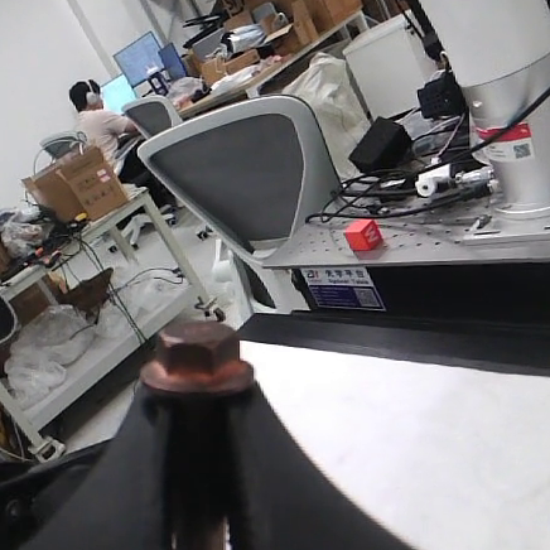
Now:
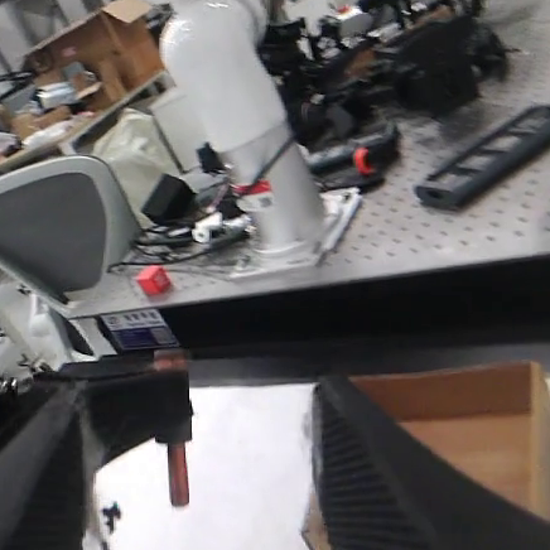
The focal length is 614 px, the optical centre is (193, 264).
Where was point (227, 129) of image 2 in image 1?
[482, 58]
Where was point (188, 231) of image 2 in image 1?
[405, 183]
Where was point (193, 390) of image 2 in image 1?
[410, 364]
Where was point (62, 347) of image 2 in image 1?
[243, 295]
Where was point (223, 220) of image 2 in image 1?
[455, 171]
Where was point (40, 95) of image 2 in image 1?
[230, 38]
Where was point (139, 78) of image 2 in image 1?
[332, 20]
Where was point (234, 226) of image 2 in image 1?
[468, 179]
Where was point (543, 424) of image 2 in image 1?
out of view
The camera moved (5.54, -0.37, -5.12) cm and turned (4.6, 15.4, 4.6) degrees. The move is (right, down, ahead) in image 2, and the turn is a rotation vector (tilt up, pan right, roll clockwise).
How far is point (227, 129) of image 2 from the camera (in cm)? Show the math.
Match in image 1: (482, 58)
Lens distortion: small
Without the rotation = (482, 58) rotated by (-4.6, -15.4, -4.6) degrees = (282, 112)
Disparity in x = 282 − 227 = 55 px
Pixels from centre = 282 − 193 = 89 px
Depth = (focal length × move right − pixels from centre × move ahead) ÷ disparity = (614 × 5.54 − 89 × (-5.12)) ÷ 55 = (3401.56 − (-455.68)) ÷ 55 = 3857.24 ÷ 55 = 70.1 cm
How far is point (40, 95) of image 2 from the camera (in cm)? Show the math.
Match in image 1: (230, 38)
Lens distortion: small
Without the rotation = (230, 38) rotated by (-4.6, -15.4, -4.6) degrees = (48, 92)
Disparity in x = 48 − 40 = 8 px, too small to triangulate
Depth ≈ 374.1 cm
